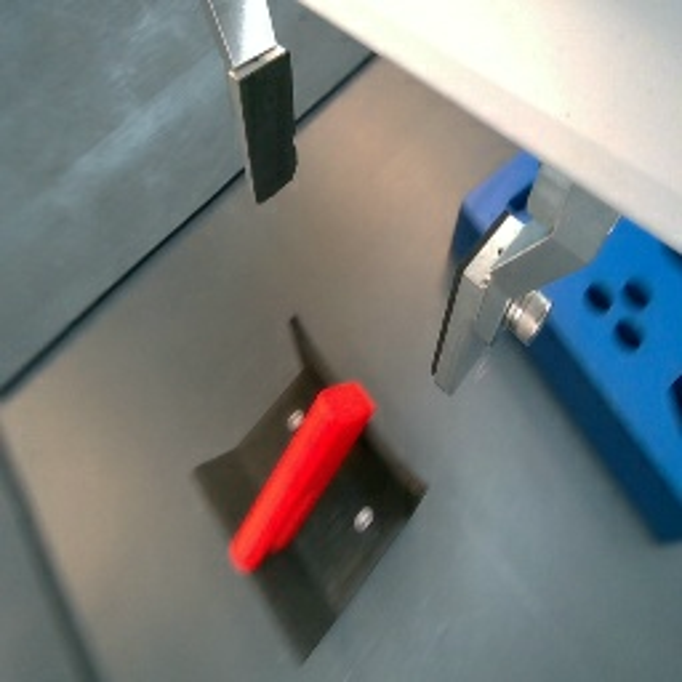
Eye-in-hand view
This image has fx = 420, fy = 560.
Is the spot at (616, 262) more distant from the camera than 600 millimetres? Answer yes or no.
No.

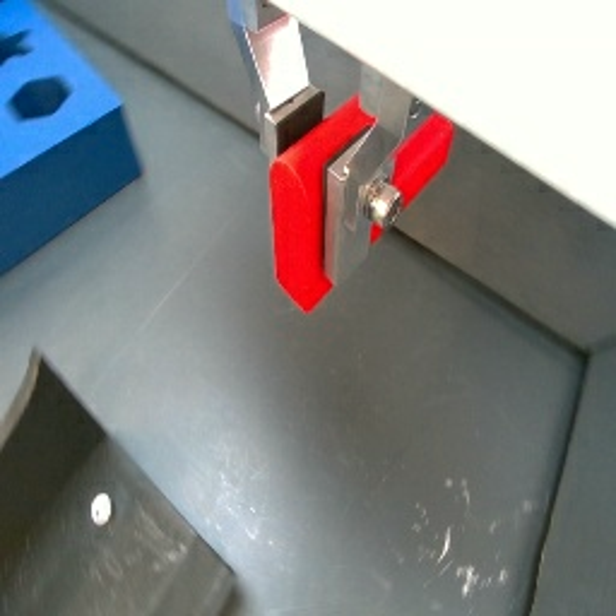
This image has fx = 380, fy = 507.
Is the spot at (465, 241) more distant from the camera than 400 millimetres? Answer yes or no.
No.

